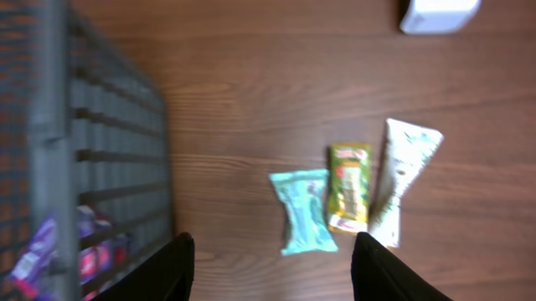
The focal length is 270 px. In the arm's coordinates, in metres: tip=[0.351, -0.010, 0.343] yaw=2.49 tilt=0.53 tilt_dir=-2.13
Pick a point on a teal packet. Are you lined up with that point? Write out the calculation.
Teal packet: pixel (300, 185)
Going straight down, the gripper lands at: (279, 188)
Gap right in the image ≈ 0.032 m
Gap up in the image ≈ 0.006 m
Image right, in the arm's axes = (cos(yaw), sin(yaw)) = (cos(2.49), sin(2.49)) = (-0.795, 0.606)
Image up, in the arm's axes = (-sin(yaw), cos(yaw)) = (-0.606, -0.795)
Move = gap right × image right + gap up × image up = 0.032 × (-0.795, 0.606) + 0.006 × (-0.606, -0.795) = (-0.029, 0.015) m
New position = tip + move = (0.351, -0.010) + (-0.029, 0.015) = (0.322, 0.005) m
Length of the move = √((-0.029)² + 0.015²) = 0.033 m
Lined up (within 0.02 m)? 0.033 ≥ 0.02, so no
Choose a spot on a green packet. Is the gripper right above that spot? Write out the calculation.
Green packet: pixel (348, 154)
Going straight down, the gripper lands at: (279, 188)
Gap right in the image ≈ 0.101 m
Gap up in the image ≈ 0.052 m
Image right, in the arm's axes = (cos(yaw), sin(yaw)) = (cos(2.49), sin(2.49)) = (-0.795, 0.606)
Image up, in the arm's axes = (-sin(yaw), cos(yaw)) = (-0.606, -0.795)
Move = gap right × image right + gap up × image up = 0.101 × (-0.795, 0.606) + 0.052 × (-0.606, -0.795) = (-0.112, 0.020) m
New position = tip + move = (0.351, -0.010) + (-0.112, 0.020) = (0.239, 0.010) m
Length of the move = √((-0.112)² + 0.020²) = 0.114 m
Lined up (within 0.02 m)? 0.114 ≥ 0.02, so no
